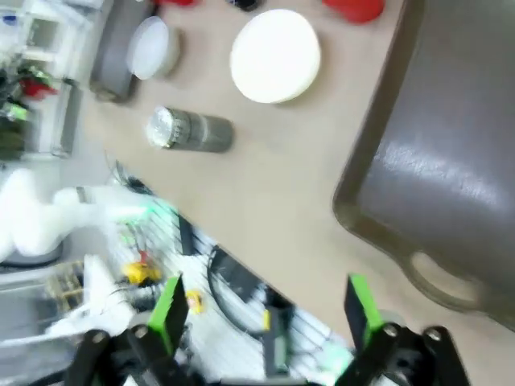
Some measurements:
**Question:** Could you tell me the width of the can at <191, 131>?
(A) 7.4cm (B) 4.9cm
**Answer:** (B) 4.9cm

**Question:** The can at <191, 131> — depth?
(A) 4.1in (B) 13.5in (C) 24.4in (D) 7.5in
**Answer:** (B) 13.5in

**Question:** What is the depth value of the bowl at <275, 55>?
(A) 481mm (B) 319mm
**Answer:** (B) 319mm

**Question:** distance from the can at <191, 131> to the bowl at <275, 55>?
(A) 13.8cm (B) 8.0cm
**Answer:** (A) 13.8cm

